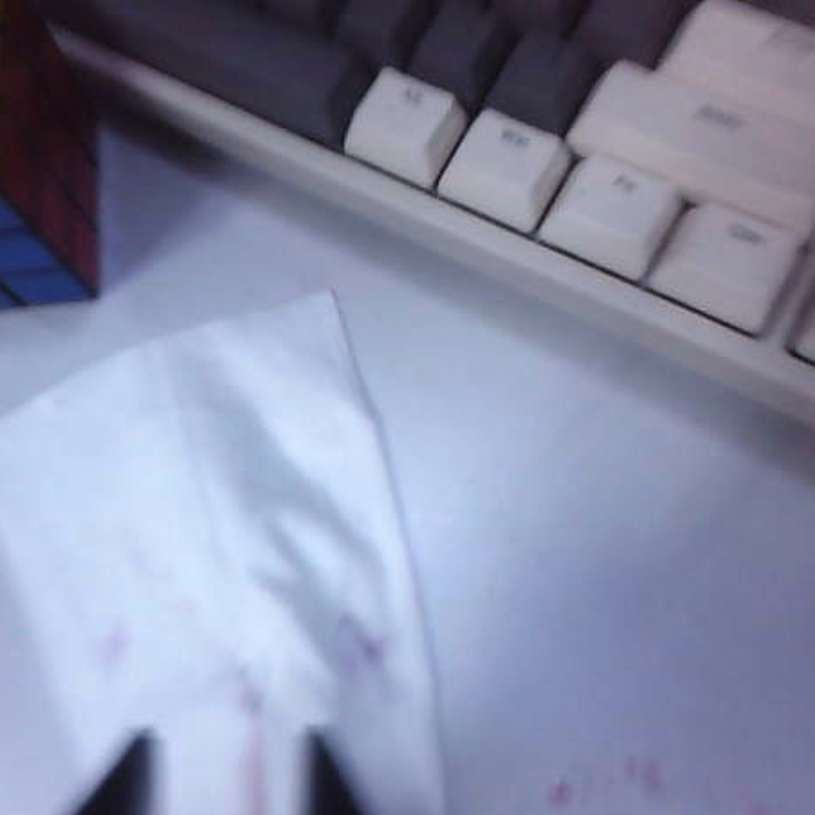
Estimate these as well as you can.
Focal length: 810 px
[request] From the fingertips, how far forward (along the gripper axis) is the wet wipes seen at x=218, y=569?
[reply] Approx. 8.6 centimetres.
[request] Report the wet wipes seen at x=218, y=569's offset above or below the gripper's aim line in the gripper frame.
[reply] It's 5.0 centimetres down.
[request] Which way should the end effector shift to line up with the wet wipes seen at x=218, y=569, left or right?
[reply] I'd say left.
